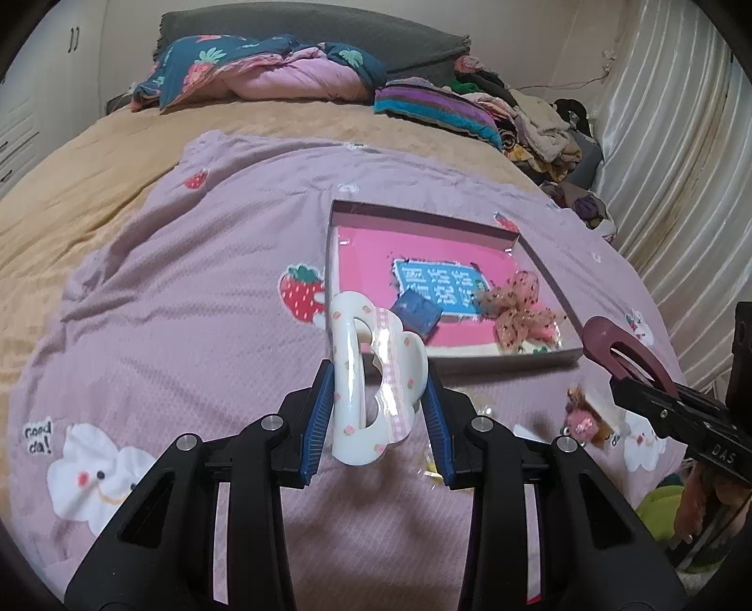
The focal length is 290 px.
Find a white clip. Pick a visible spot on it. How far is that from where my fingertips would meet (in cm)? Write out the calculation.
Where the fingertips would meet: pixel (374, 375), depth ≈ 13.1 cm
White clip: pixel (400, 359), depth ≈ 11.3 cm
Ahead = object depth − fingertip depth = 11.3 − 13.1 = -1.8 cm
Right of the fingertips ≈ 1.0 cm
Down from the fingertips ≈ -1.1 cm
Straight-line distance = √(ahead² + right² + down²) = √((-1.8)² + 1.0² + (-1.1)²) = 2.3 cm
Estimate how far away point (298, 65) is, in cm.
87.6
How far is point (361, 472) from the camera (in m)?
0.178
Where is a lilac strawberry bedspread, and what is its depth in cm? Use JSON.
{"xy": [176, 329], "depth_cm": 21.5}
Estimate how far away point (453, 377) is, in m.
0.248
